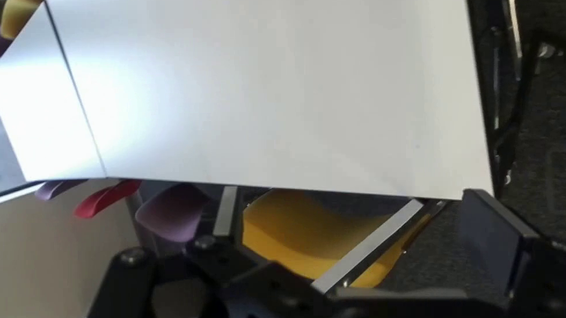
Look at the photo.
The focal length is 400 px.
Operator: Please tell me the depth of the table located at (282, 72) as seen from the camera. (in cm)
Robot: Approx. 81.0 cm.
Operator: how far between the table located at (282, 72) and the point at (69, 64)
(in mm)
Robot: Approx. 1142 mm.
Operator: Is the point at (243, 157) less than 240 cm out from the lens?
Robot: Yep.
